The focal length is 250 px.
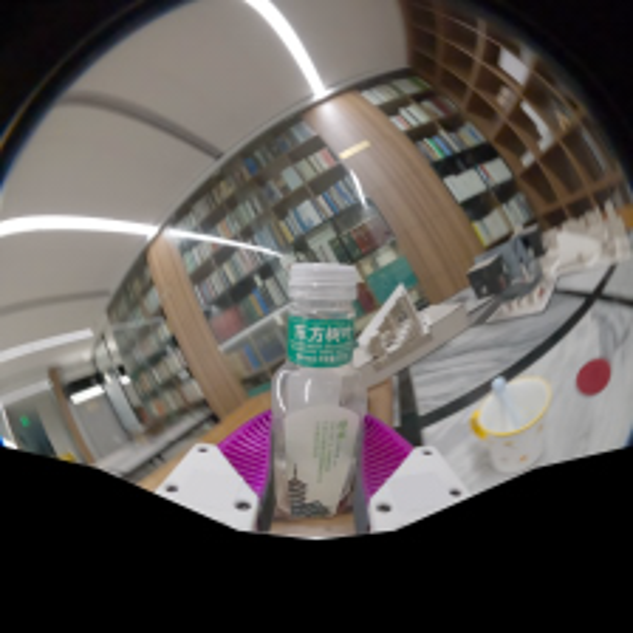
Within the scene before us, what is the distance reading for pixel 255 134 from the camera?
228.1 cm

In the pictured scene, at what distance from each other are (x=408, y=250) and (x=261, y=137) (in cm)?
216.0

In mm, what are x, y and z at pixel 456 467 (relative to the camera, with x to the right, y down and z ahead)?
(200, 218, 259)

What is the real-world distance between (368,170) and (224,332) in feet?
7.865

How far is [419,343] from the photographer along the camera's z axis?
2.547 feet

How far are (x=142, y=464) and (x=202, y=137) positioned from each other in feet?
10.527

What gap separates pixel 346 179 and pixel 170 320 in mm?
2876

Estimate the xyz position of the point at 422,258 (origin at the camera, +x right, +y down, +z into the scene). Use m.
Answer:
(0.960, -0.520, 2.067)

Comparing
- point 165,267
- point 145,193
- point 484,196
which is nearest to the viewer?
point 484,196

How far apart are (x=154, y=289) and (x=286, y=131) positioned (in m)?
2.852

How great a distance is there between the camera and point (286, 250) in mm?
2456

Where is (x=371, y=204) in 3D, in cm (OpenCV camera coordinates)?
(52.2, -105.9, 215.8)

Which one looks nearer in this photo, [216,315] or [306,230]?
[306,230]

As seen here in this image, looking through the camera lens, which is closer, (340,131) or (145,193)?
(340,131)

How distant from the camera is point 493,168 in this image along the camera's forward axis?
67.23 inches

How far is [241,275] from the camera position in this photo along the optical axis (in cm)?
264.3

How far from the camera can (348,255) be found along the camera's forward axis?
2277 millimetres

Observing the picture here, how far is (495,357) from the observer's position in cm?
46.5

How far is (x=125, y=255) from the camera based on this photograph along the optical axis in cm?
302.5

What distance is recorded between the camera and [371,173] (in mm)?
2084

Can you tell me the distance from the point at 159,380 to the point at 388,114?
198.28 inches

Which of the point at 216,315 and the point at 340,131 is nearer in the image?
the point at 340,131

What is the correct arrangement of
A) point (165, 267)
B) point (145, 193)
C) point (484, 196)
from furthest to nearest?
point (165, 267) → point (145, 193) → point (484, 196)
